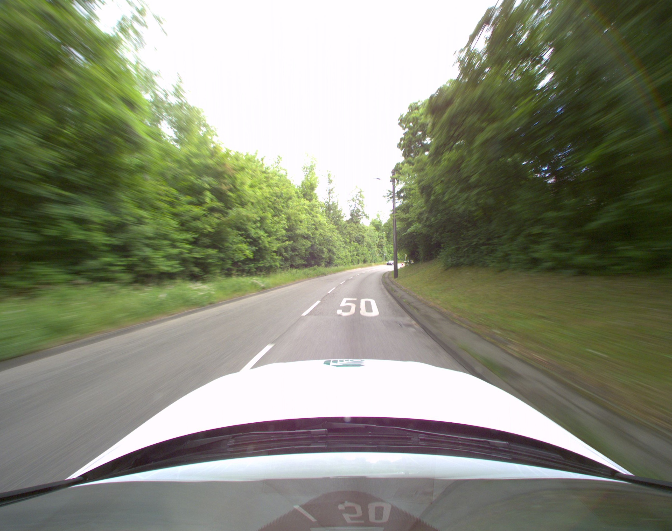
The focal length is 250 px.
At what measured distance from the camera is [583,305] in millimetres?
4644

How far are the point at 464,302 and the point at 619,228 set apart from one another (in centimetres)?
366

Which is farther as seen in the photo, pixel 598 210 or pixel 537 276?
pixel 537 276

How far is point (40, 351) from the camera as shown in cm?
401

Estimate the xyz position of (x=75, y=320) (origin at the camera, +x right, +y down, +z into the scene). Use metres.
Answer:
(-5.07, 1.07, 4.81)

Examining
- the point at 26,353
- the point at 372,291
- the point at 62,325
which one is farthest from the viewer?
the point at 372,291

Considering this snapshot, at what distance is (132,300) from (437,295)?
30.8 ft

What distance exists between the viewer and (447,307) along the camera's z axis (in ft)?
24.7

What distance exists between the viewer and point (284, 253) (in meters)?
22.1

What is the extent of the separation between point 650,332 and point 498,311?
2.62 metres

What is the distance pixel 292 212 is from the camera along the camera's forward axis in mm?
20313

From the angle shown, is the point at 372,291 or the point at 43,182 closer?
the point at 43,182

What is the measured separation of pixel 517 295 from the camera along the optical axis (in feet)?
20.8

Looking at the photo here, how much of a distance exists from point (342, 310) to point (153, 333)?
521cm

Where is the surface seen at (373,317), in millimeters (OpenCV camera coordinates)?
(985, 1563, 7473)

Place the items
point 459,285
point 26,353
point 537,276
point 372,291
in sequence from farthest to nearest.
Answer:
point 372,291 > point 459,285 > point 537,276 > point 26,353

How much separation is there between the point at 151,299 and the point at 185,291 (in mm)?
1611

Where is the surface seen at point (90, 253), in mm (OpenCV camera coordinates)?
(-6678, -263, 6720)

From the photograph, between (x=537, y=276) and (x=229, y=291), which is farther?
(x=229, y=291)

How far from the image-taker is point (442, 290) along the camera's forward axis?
10813mm

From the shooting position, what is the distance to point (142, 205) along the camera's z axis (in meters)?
8.01

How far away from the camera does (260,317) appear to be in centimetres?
740

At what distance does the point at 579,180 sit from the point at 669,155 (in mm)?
2336
